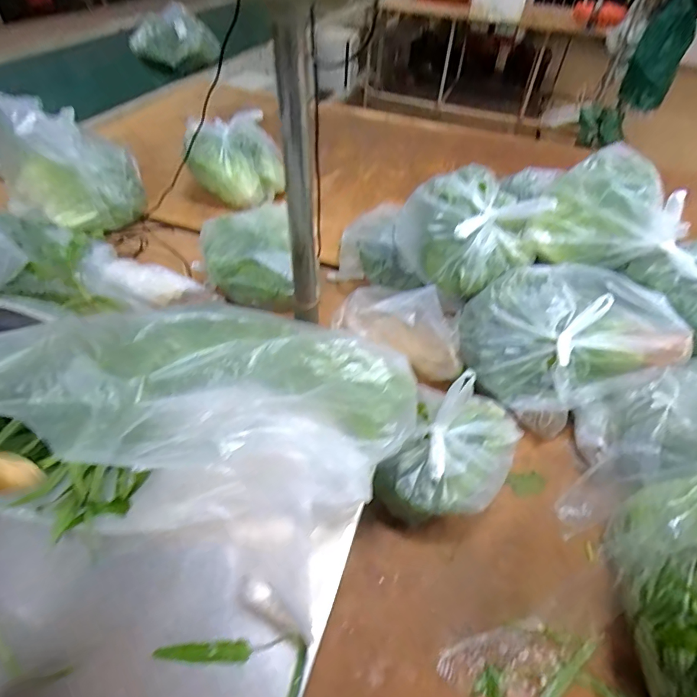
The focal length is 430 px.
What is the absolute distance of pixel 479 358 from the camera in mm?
688

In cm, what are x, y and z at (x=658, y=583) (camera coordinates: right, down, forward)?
(32.5, 24.6, 44.9)

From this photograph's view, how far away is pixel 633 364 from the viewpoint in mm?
623

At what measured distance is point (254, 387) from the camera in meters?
0.451

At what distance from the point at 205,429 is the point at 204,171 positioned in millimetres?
820

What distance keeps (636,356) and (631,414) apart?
86 millimetres

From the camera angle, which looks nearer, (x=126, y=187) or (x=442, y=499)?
(x=442, y=499)

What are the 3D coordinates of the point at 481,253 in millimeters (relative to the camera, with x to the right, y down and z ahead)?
(218, -157, 705)

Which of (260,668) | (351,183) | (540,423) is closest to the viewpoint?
(260,668)

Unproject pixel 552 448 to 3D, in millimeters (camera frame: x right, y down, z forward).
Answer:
(320, 156, 671)

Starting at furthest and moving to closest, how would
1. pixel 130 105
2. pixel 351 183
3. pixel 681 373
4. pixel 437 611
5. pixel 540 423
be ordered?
pixel 130 105 > pixel 351 183 > pixel 540 423 > pixel 681 373 > pixel 437 611

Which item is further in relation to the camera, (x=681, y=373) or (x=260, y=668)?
(x=681, y=373)

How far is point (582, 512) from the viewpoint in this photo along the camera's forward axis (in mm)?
573

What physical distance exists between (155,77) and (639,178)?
1972mm

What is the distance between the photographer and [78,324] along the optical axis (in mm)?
454

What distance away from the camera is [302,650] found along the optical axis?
1.221 feet

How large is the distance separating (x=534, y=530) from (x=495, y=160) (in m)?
1.348

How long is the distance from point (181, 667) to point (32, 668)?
4.80 inches

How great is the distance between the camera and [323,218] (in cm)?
111.0

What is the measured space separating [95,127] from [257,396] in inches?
51.93

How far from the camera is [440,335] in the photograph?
0.731 metres

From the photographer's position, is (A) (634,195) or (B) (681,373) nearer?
(B) (681,373)

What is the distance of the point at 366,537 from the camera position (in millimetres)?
568
